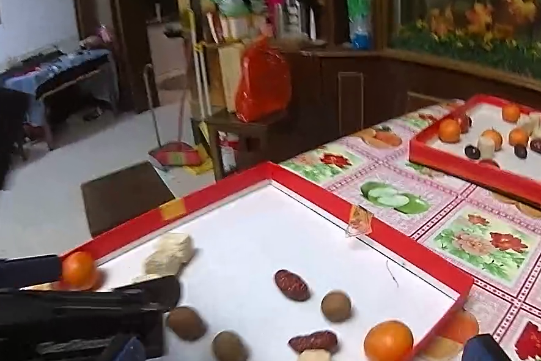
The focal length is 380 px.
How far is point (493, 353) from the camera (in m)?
0.091
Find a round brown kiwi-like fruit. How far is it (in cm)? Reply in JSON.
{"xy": [230, 350], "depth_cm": 23.4}
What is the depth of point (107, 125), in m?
3.270
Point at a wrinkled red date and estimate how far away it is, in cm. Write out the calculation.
Position in the image: (291, 284)
Edges: (277, 271), (306, 300)
Span in pixels = sqrt((306 - 277)**2 + (300 - 271)**2) = 41 px
Actual span ~ 3.2 cm
Depth = focal length * actual span / span in pixels = 380 * 3.2 / 41 = 29.7 cm
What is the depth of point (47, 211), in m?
1.997
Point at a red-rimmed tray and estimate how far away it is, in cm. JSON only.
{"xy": [528, 179], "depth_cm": 38.3}
